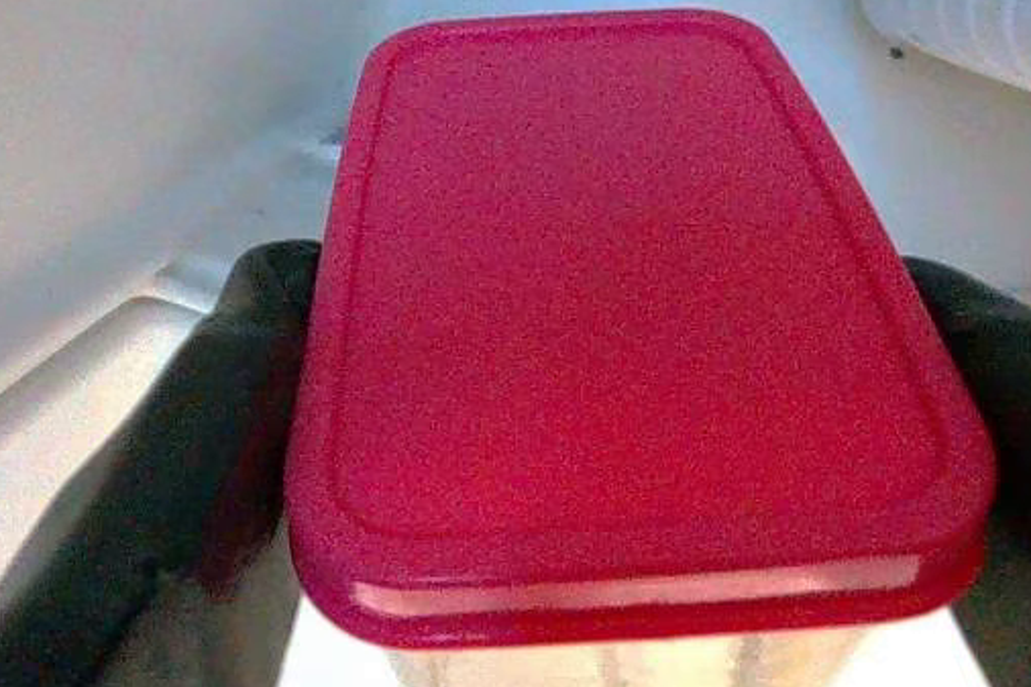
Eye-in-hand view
From this photo, how wide is the dark red lid? A rough figure will do.
~6 centimeters
